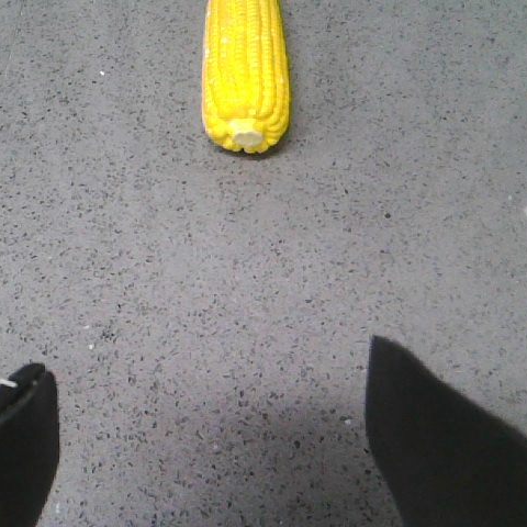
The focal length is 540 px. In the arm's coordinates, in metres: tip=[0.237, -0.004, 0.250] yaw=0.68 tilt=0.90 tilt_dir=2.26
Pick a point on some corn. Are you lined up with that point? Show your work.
Corn: pixel (246, 70)
Spot straight below the gripper: (224, 491)
Offset right in the picture ~ 0.019 m
Offset up in the picture ~ 0.210 m
Picture right, in the arm's axes = (cos(yaw), sin(yaw)) = (cos(0.68), sin(0.68)) = (0.778, 0.629)
Picture up, in the arm's axes = (-sin(yaw), cos(yaw)) = (-0.629, 0.778)
Move = offset right * picture right + offset up * picture up = 0.019 * (0.778, 0.629) + 0.210 * (-0.629, 0.778) = (-0.117, 0.175) m
Target = tip + move = (0.237, -0.004) + (-0.117, 0.175) = (0.120, 0.171) m
Distance to move = sqrt((-0.117)**2 + 0.175**2) = 0.211 m
Lined up (within 0.02 m)? 0.211 >= 0.02, so no
